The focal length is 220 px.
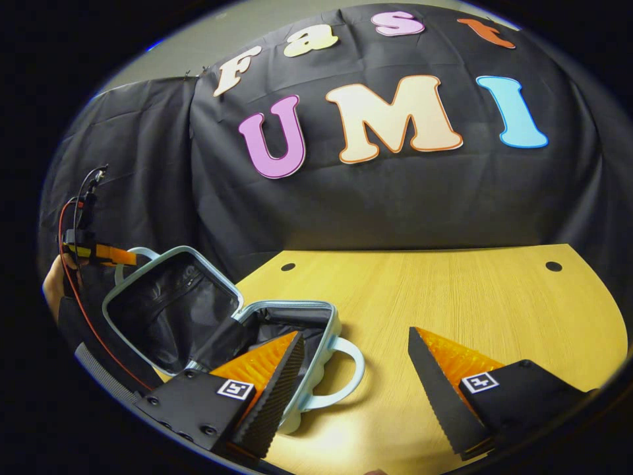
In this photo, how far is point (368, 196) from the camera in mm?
618

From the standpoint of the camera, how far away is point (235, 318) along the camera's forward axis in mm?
414

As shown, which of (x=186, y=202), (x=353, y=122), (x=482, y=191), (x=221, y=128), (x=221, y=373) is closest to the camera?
(x=221, y=373)

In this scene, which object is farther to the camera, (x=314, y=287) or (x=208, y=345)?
(x=314, y=287)

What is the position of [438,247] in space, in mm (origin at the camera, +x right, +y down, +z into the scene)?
(385, 33, 590)

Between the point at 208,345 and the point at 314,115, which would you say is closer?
the point at 208,345

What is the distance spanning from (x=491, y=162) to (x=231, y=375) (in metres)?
0.704

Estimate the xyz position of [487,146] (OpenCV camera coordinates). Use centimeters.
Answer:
(46.3, -30.3, 39.5)

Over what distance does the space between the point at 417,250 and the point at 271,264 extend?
0.536 m

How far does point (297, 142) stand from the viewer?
2.048 ft

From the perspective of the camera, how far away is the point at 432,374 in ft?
0.251

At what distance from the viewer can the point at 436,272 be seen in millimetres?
490

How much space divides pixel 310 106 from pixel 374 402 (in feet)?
2.805

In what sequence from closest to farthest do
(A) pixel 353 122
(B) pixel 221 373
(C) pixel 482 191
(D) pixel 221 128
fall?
(B) pixel 221 373
(C) pixel 482 191
(A) pixel 353 122
(D) pixel 221 128

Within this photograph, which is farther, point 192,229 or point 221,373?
point 192,229

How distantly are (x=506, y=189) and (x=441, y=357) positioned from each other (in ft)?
2.041

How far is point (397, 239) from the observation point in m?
0.643

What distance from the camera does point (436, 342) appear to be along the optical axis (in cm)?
10.3

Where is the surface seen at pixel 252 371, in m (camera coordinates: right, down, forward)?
(-0.040, 0.082, 0.092)

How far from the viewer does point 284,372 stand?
0.318 feet

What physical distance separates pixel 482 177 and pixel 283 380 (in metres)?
0.662

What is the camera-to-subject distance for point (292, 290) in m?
0.592

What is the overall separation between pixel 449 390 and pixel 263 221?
2.735 feet
